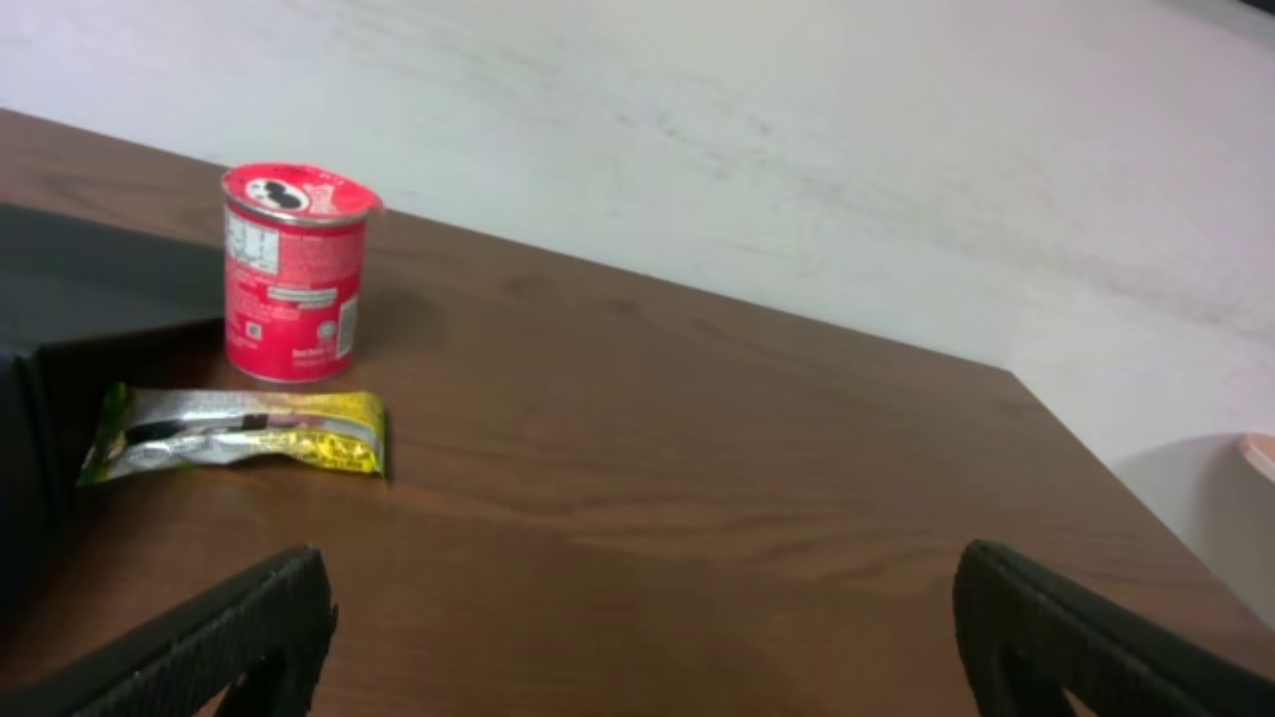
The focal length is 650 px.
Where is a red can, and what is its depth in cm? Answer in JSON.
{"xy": [299, 210], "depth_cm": 32.0}
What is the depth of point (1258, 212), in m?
0.62
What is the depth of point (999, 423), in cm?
59.7
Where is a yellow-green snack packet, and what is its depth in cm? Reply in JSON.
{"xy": [166, 429], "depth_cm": 28.2}
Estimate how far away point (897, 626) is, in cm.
34.0
